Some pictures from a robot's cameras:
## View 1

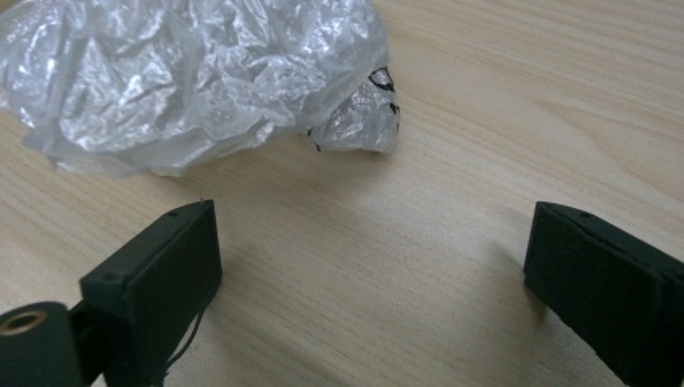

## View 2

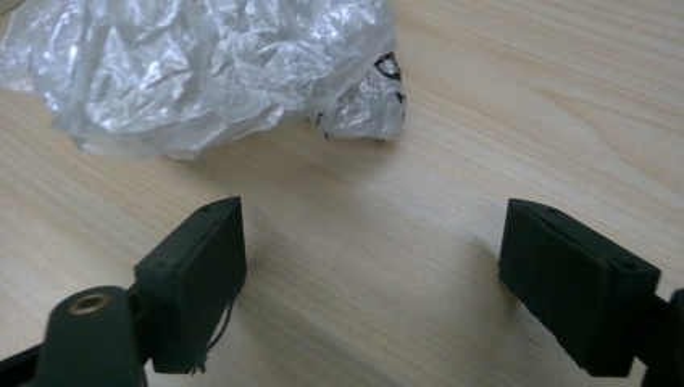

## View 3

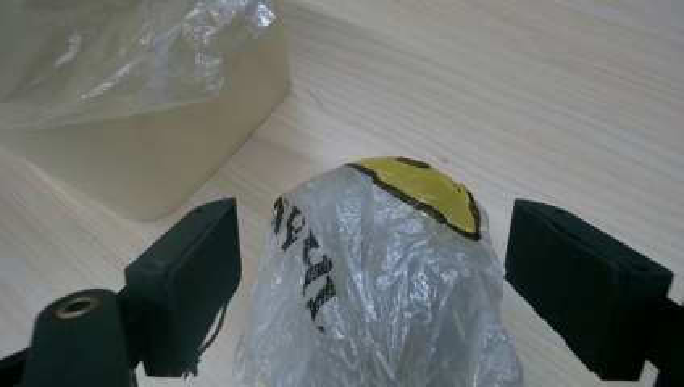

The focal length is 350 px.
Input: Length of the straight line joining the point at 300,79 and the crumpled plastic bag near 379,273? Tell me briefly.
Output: approx 6.8 inches
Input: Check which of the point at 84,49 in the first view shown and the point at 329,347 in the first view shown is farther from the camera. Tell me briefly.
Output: the point at 329,347 in the first view shown
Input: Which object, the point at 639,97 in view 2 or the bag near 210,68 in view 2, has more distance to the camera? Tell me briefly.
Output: Farther: the point at 639,97 in view 2
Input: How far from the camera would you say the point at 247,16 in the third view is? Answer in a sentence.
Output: That's 5.6 inches.
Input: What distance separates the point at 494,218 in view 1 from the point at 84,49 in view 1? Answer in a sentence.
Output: The distance is about 4.3 inches.
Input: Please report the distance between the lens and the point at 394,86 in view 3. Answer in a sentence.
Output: It's 9.4 inches away.
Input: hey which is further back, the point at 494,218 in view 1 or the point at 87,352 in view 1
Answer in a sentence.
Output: I think the point at 494,218 in view 1.
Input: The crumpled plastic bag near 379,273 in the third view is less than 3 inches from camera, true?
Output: No.
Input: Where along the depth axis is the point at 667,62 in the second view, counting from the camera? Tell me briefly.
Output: Somewhere near 5.4 inches.
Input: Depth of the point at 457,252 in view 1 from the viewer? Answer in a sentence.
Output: The point at 457,252 in view 1 sits about 4.1 inches away.
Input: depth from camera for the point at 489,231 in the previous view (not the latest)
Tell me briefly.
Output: Approximately 4.3 inches.
